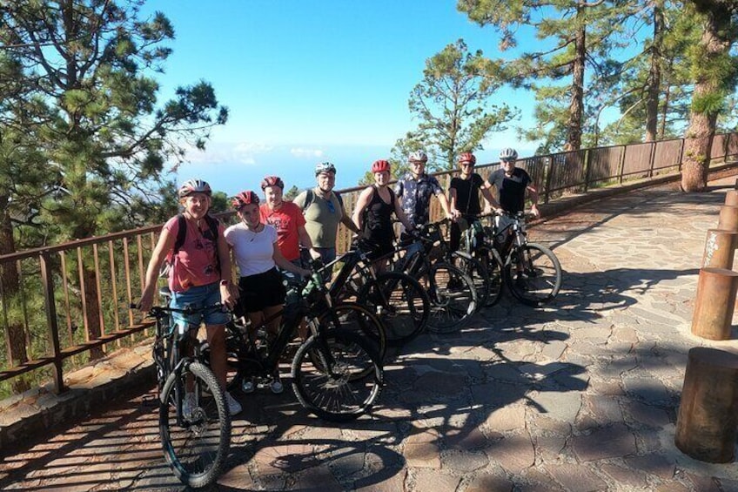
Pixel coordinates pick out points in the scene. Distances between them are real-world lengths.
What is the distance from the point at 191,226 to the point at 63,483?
1.82 m

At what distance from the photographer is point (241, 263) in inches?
157

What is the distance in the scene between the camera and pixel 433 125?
3400 cm

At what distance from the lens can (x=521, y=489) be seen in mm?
3004

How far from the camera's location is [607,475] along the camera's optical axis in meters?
3.12

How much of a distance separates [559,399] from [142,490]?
3123mm

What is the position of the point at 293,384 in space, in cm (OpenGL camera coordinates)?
(-56, -103, -369)

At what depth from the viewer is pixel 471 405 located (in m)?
3.95

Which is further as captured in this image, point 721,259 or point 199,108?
point 199,108

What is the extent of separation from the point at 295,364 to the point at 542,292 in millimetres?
3795

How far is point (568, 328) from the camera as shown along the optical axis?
5.42 m

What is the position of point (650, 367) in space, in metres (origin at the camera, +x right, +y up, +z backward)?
(2.58, -1.12, -4.52)

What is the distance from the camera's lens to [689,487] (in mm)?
3016

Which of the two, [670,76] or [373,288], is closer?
[373,288]

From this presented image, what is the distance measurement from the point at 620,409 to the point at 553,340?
129 cm

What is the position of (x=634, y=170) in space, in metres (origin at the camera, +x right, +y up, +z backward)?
(8.88, 2.54, -16.56)

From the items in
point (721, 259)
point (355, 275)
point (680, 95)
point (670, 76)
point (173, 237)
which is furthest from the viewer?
point (680, 95)

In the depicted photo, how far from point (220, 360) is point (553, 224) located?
918 centimetres

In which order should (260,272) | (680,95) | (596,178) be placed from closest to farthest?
(260,272), (596,178), (680,95)

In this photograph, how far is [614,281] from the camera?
6996 millimetres

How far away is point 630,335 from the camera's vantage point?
523 cm

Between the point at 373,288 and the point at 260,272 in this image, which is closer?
the point at 260,272

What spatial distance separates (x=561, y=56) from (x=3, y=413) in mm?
19574
